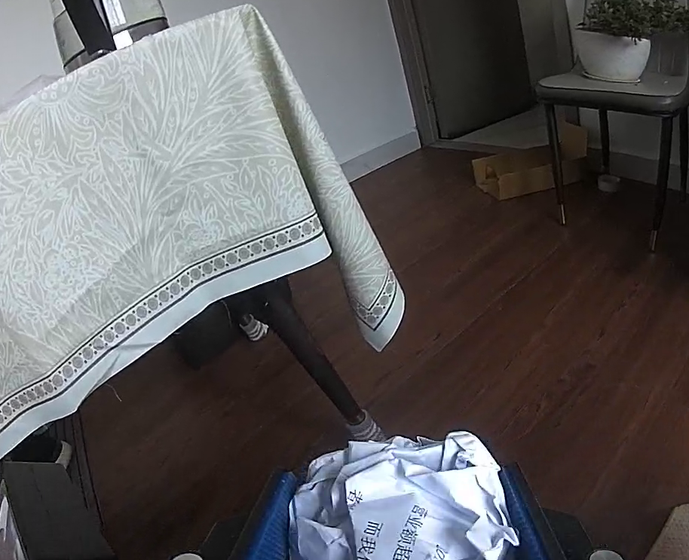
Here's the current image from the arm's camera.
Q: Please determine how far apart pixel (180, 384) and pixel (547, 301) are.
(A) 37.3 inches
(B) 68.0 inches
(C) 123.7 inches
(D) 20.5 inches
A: (A)
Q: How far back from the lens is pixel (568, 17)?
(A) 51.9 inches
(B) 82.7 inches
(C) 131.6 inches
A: (A)
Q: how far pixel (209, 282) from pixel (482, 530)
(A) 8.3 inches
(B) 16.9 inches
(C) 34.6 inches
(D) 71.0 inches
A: (B)
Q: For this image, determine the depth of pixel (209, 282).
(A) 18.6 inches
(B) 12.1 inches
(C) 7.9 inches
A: (A)
